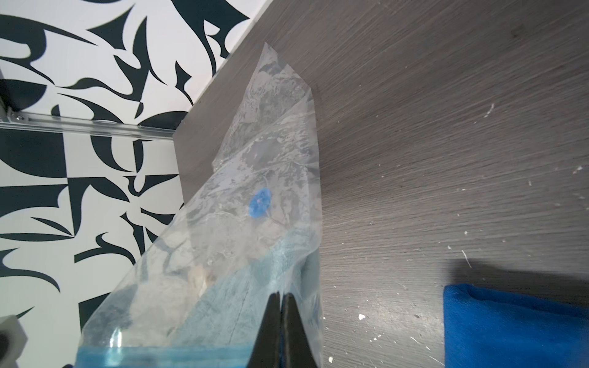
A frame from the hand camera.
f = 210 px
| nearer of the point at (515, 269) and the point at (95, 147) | The point at (515, 269). |
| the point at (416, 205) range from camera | 238 millimeters. |
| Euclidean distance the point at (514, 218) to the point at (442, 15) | 196 millimeters. |
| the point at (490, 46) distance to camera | 188 millimeters. |
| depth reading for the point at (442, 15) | 210 millimeters. |
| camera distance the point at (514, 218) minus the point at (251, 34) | -238 millimeters. |
